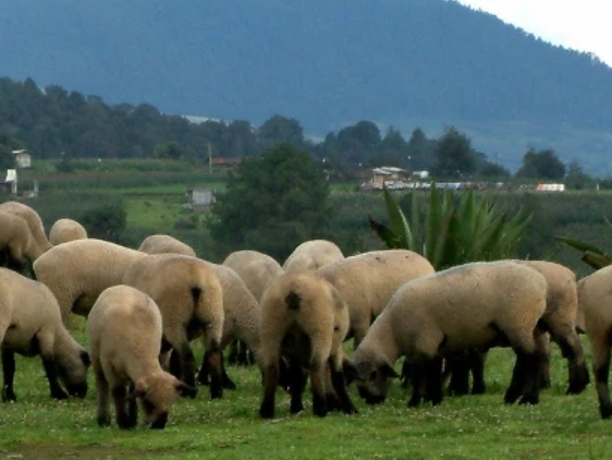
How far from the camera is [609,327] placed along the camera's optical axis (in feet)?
50.6

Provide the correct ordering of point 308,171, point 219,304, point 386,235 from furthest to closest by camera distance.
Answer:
point 308,171
point 386,235
point 219,304

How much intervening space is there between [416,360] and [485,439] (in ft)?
9.59

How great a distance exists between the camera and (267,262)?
2245 cm

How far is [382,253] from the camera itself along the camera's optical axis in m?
19.9

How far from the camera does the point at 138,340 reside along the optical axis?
51.1 ft

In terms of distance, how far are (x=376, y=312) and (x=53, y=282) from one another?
383 cm

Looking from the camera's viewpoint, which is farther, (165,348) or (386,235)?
(386,235)

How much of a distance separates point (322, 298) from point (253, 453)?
3.19 m

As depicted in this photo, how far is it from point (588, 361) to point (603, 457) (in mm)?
8351

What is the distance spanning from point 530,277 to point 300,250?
306 inches

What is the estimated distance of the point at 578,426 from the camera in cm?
1479

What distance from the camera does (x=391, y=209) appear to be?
2660cm

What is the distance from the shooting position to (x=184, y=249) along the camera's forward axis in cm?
2504

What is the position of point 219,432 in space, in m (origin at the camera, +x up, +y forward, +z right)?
(-1.72, 15.06, -0.74)

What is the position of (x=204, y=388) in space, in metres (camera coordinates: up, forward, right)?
(-1.73, 19.22, -1.10)

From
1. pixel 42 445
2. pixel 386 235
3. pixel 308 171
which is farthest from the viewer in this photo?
pixel 308 171

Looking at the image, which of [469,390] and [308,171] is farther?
[308,171]

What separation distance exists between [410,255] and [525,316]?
12.3 ft

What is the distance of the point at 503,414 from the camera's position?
52.1ft

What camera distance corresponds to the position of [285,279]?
1660cm

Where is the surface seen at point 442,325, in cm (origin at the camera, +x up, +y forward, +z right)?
(-90, 1674, 127)

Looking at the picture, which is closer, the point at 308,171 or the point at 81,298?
the point at 81,298
